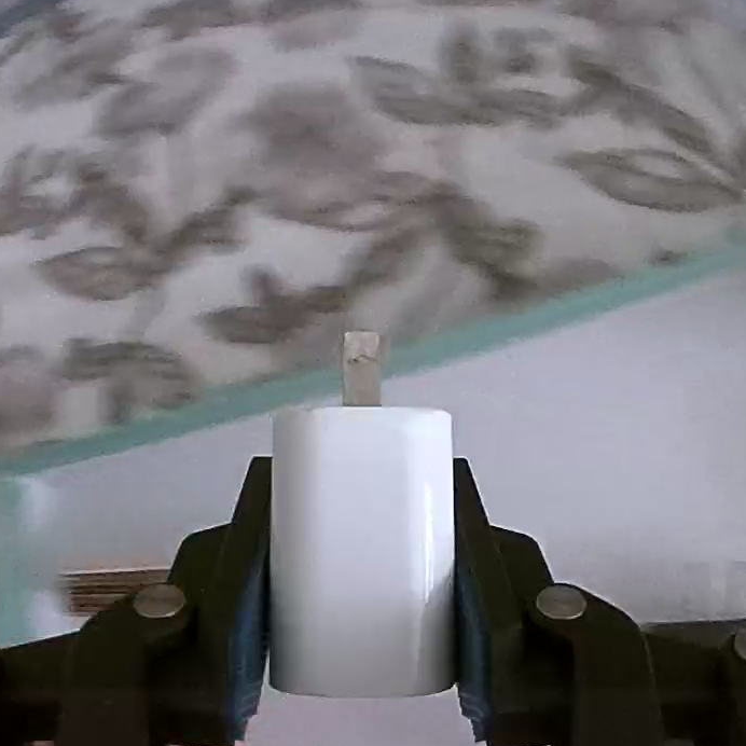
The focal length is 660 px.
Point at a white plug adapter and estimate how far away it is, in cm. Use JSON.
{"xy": [360, 556], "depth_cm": 8.4}
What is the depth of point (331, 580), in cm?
8.2
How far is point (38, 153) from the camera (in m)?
0.293
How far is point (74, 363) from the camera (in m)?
0.237
